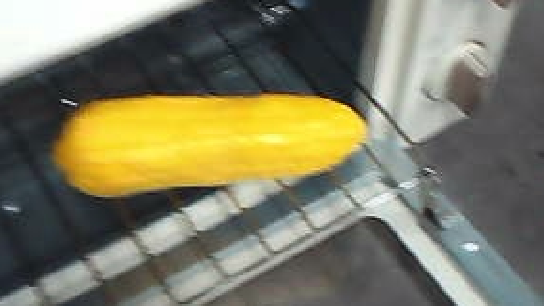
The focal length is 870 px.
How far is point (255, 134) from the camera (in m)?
0.36
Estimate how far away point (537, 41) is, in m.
0.55
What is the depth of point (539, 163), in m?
0.50
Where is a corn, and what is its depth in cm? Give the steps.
Position in the image: (119, 146)
Endpoints: (52, 154), (362, 120)
Span in the image = √((362 - 52)² + (154 - 120)²) = 312 px
Actual span ≈ 13.4 cm
Depth = focal length × actual span / span in the image = 870 × 13.4 / 312 = 37.4 cm
